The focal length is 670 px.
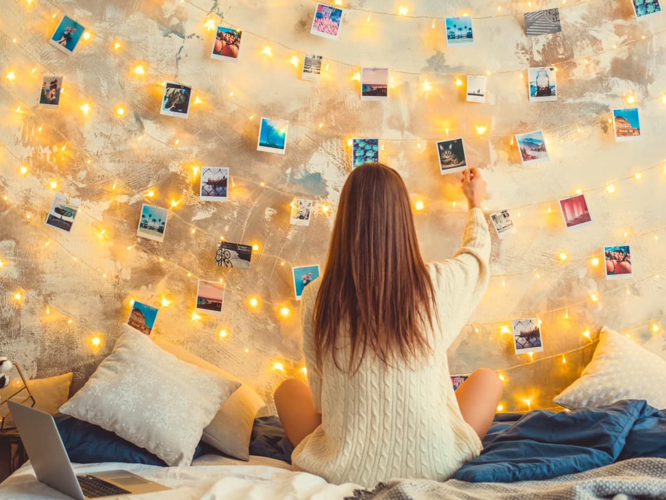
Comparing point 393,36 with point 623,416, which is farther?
point 393,36

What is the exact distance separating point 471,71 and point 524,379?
1.21m

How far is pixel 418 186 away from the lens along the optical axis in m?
2.58

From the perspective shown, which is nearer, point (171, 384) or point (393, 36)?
point (171, 384)

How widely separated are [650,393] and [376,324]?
3.86 ft

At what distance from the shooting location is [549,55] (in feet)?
8.39

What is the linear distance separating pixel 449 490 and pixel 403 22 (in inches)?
69.6

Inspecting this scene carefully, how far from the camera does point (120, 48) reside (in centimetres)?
259

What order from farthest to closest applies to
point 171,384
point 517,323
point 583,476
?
point 517,323 > point 171,384 > point 583,476

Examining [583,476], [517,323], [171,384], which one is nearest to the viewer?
[583,476]

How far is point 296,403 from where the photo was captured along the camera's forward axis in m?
2.12

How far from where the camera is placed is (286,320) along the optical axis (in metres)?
2.59

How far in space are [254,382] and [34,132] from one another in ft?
4.18

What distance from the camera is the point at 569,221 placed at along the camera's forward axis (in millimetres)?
2526

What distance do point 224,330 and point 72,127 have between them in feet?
3.19

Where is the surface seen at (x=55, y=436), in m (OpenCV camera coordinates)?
(-0.63, 0.43, 1.56)

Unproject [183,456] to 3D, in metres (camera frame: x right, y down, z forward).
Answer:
(-0.45, 0.62, 2.02)

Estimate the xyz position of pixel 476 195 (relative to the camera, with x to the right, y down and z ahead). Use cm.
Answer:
(51, -19, 235)

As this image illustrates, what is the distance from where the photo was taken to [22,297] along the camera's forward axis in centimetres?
259

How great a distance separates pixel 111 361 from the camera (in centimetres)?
223

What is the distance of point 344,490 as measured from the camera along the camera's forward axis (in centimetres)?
166

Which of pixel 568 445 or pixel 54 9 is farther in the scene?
pixel 54 9

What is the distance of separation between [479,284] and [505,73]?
1.01m
